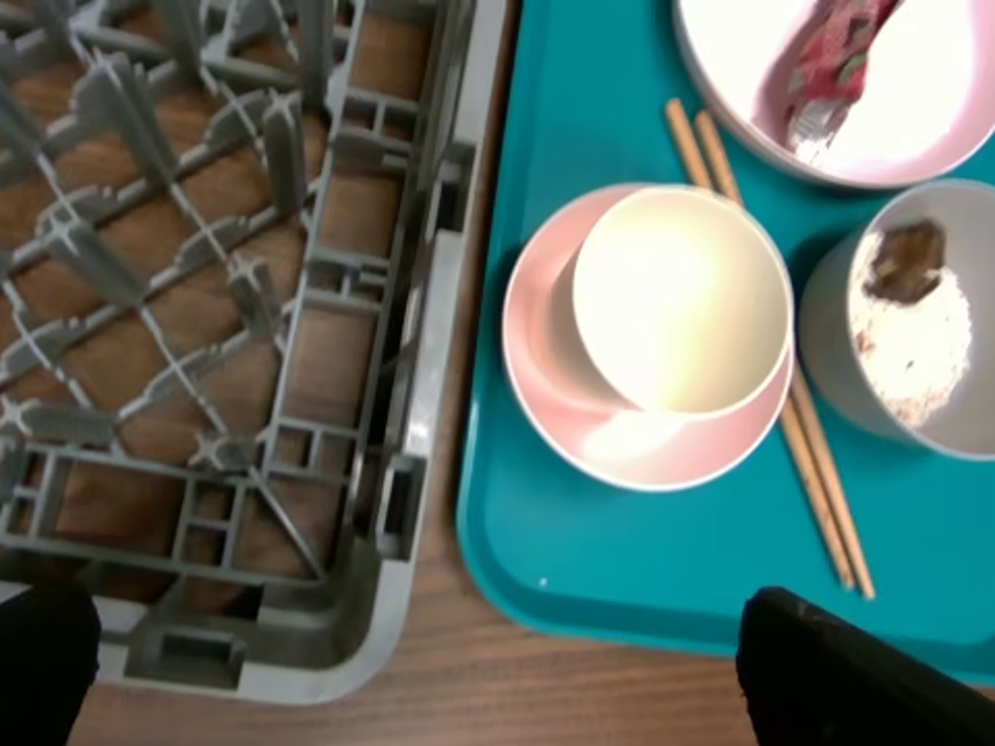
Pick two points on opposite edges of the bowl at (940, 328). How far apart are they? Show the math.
Real span: about 12.1 cm
Edge pixels: (940, 183), (940, 452)
Span in pixels = 452 - 183 = 269 px
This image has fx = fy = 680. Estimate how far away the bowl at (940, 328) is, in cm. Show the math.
Depth = focal length * real span / span in pixels = 680 * 12.1 / 269 = 30.6 cm
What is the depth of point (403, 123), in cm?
29.3
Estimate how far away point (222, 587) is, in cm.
26.1
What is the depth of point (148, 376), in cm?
27.4
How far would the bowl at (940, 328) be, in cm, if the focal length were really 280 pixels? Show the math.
Depth = focal length * real span / span in pixels = 280 * 12.1 / 269 = 12.6 cm
